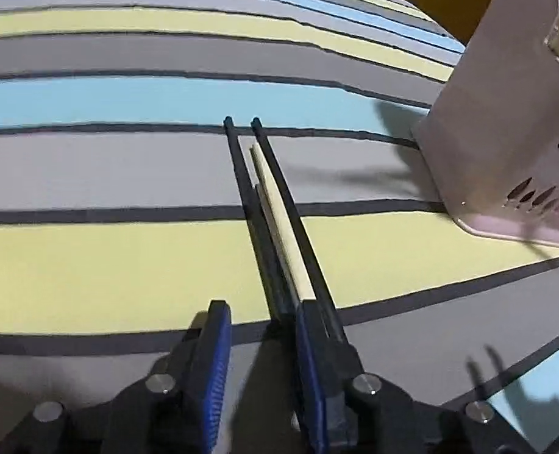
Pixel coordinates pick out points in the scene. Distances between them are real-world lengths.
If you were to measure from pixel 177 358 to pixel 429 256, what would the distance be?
0.133 m

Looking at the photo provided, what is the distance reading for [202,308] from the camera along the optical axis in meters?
0.128

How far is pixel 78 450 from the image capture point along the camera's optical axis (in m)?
0.062

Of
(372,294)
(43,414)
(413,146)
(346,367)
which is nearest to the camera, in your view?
(43,414)

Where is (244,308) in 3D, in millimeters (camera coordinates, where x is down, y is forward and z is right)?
(29, 133, -12)

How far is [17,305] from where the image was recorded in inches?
4.09

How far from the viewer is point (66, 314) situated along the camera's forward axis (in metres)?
0.109

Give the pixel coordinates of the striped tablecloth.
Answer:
(22, 114)

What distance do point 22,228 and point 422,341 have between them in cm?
16.8

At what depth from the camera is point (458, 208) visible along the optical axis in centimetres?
19.9

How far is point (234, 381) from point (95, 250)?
6.9 centimetres

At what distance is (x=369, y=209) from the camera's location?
182 millimetres

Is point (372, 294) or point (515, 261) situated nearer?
point (372, 294)

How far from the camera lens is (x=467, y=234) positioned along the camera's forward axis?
0.648 ft

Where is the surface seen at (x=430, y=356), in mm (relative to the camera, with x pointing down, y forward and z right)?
(55, 142, 63)

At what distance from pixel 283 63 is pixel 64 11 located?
6.91 inches

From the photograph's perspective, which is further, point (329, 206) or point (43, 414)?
point (329, 206)

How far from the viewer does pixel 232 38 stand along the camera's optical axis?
24.7 centimetres
